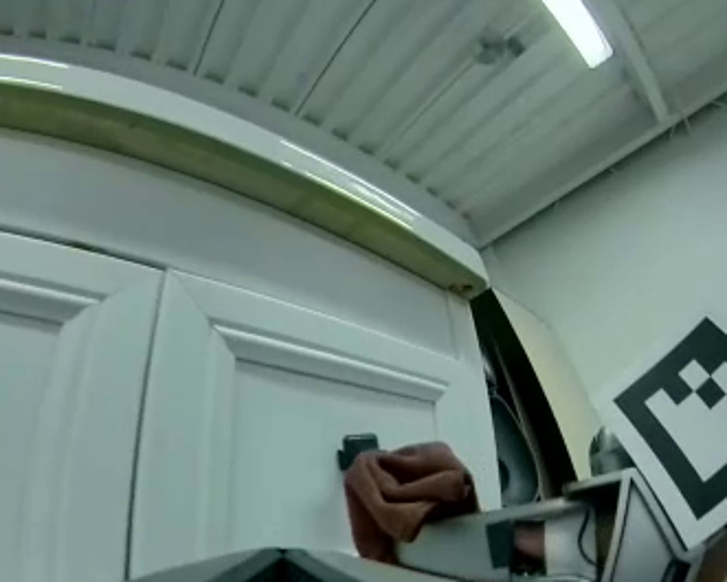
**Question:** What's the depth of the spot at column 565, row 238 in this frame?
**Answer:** 2678 millimeters

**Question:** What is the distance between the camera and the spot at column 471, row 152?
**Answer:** 2625 millimeters

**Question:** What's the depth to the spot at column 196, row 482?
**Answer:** 137 millimeters

